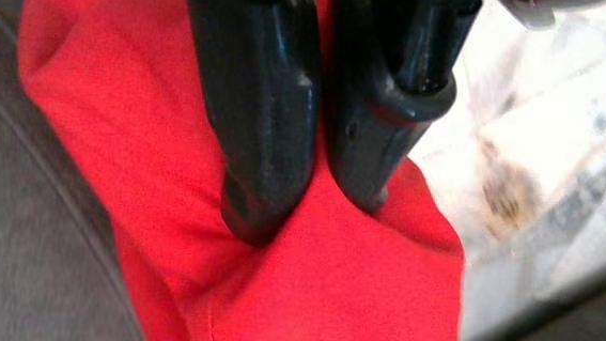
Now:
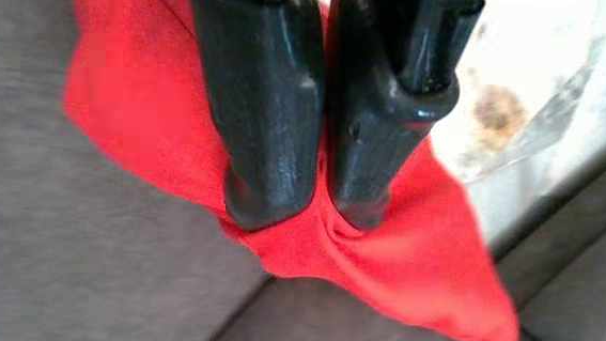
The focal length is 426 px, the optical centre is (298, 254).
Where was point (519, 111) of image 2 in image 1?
[533, 202]
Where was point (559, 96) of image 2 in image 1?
[578, 195]
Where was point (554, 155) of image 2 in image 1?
[560, 259]
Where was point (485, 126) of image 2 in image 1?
[493, 210]
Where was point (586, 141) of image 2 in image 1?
[597, 250]
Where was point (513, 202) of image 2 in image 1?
[506, 300]
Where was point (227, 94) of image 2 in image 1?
on the gripper
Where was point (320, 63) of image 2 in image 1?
on the gripper
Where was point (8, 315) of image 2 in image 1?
out of view
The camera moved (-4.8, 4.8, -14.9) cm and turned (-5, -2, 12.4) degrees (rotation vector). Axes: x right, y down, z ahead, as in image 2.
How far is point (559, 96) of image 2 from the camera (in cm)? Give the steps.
Same point in image 1: (578, 195)
Lens distortion: small
With the camera's turn undone = (578, 195) rotated by (5, 2, -12.4) degrees = (582, 91)
Parallax in x = 582 - 559 = 23 px
Pixels from centre = 582 - 298 = 284 px
Depth = (focal length * move right - pixels from centre * move ahead) / parallax = (426 * (-4.8) - 284 * (-14.9)) / 23 = (-2044.8 - (-4231.6)) / 23 = 2186.8 / 23 = 95.1 cm
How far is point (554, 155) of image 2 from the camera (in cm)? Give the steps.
Same point in image 1: (560, 259)
Lens distortion: small
With the camera's turn undone = (560, 259) rotated by (5, 2, -12.4) degrees = (574, 162)
Parallax in x = 574 - 554 = 20 px
Pixels from centre = 574 - 298 = 276 px
Depth = (focal length * move right - pixels from centre * move ahead) / parallax = (426 * (-4.8) - 276 * (-14.9)) / 20 = (-2044.8 - (-4112.4)) / 20 = 2067.6 / 20 = 103.4 cm
